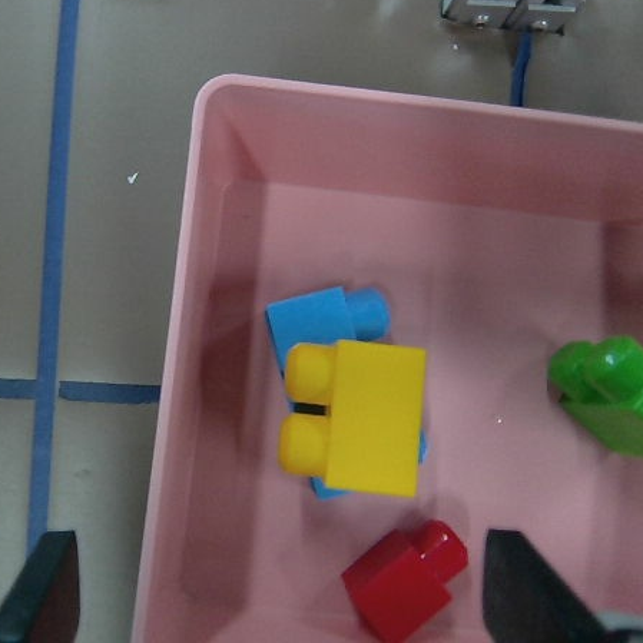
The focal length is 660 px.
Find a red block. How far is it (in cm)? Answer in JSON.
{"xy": [394, 585], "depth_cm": 30.8}
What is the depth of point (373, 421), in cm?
27.1
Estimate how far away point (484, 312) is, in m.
0.349
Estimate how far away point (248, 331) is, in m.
0.347
